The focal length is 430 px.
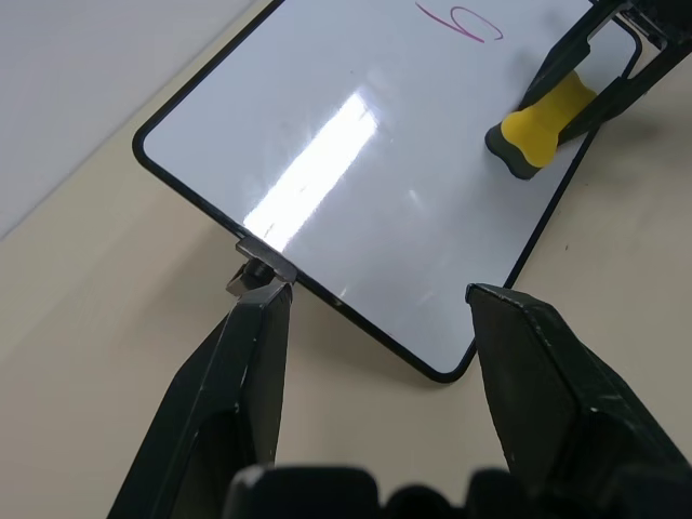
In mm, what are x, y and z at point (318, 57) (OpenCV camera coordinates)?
(-15, -105, 217)

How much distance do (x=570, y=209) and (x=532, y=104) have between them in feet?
0.204

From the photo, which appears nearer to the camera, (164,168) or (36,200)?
(164,168)

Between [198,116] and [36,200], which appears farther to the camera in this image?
[36,200]

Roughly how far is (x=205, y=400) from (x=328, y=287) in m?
0.133

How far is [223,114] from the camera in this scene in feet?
0.640

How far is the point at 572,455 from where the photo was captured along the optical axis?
2.54 inches

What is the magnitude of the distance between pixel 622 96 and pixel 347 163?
14.3 centimetres

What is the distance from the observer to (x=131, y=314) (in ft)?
0.919

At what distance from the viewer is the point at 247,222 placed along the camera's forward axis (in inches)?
7.39

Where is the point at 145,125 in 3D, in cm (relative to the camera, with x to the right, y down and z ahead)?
(-8.9, -6.0, 18.7)

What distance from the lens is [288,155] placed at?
0.200 metres

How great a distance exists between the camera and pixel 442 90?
23.4 cm

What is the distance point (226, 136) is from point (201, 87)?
28 millimetres

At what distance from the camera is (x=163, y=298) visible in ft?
0.922

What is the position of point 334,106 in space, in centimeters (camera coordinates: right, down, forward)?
(-0.6, -7.8, 21.4)

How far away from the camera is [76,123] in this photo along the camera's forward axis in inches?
13.94

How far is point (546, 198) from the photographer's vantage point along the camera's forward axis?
0.231m

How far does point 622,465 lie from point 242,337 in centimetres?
6.1

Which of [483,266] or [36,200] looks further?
[36,200]
